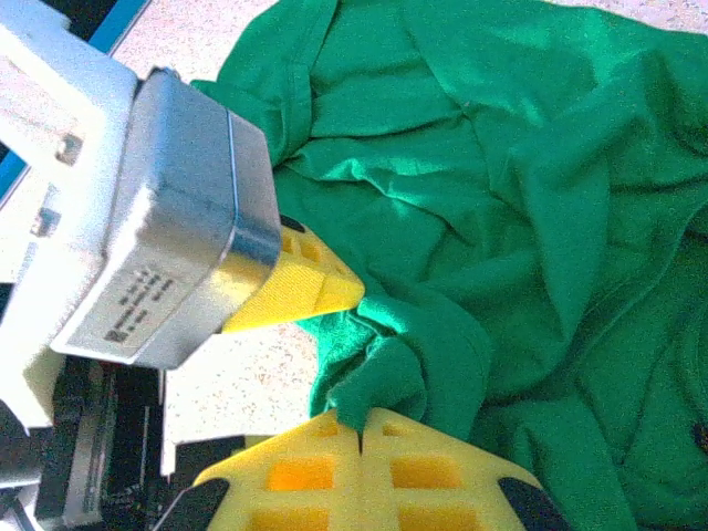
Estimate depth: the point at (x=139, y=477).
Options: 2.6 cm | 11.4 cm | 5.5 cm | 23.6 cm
11.4 cm
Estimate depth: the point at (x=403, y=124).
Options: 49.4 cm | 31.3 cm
31.3 cm
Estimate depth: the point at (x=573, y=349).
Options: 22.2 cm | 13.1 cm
22.2 cm
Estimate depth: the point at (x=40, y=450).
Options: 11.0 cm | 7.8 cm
11.0 cm
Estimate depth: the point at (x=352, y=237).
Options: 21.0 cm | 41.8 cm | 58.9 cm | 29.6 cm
29.6 cm
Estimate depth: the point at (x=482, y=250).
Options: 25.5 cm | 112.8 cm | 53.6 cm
25.5 cm
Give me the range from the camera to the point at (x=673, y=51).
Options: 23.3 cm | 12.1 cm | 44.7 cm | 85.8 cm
23.3 cm
